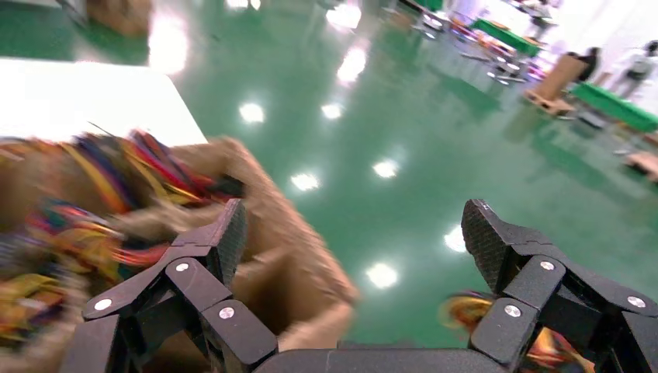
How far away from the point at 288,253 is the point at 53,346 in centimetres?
19.2

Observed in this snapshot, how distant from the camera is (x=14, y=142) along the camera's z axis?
297 mm

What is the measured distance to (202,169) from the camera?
397mm

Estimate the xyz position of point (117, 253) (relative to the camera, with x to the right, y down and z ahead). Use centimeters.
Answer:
(-17.8, 5.3, 28.0)

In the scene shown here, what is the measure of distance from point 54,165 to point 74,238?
0.311ft

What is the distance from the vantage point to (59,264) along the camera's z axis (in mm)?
262

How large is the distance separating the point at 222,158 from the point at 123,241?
154 mm

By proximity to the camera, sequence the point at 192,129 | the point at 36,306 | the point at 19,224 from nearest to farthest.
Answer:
the point at 36,306 → the point at 19,224 → the point at 192,129

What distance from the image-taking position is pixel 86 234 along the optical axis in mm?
267

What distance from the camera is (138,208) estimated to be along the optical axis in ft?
1.157

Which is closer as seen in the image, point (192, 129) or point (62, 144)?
point (62, 144)

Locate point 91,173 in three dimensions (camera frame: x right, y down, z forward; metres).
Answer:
(-0.224, -0.016, 0.315)

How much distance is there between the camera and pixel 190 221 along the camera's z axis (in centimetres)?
33.0

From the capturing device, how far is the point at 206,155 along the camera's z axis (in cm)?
39.4

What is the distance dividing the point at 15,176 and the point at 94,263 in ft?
0.379

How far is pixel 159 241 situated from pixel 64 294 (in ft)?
0.281

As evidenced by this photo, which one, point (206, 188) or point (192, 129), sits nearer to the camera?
point (206, 188)

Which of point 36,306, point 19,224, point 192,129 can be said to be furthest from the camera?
point 192,129

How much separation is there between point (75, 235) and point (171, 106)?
0.737 metres

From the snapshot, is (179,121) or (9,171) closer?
(9,171)

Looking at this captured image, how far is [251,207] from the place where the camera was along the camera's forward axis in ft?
1.280

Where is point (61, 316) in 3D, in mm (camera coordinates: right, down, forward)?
(-184, 86, 229)

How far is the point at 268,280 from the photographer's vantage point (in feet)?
1.138
